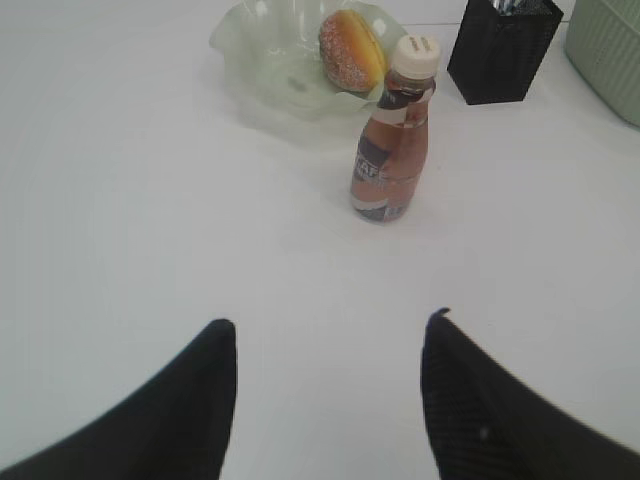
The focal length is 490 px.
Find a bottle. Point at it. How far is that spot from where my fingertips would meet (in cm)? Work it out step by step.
Where the fingertips would meet: pixel (330, 353), depth ≈ 12.0 cm
Bottle: pixel (392, 147), depth ≈ 38.8 cm
Ahead = object depth − fingertip depth = 38.8 − 12.0 = 26.8 cm
Right of the fingertips ≈ 5.4 cm
Down from the fingertips ≈ -9.2 cm
Straight-line distance = √(ahead² + right² + down²) = √(26.8² + 5.4² + (-9.2)²) = 28.8 cm
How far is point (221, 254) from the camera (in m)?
0.42
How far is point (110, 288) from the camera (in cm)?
39.6
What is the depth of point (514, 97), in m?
0.58
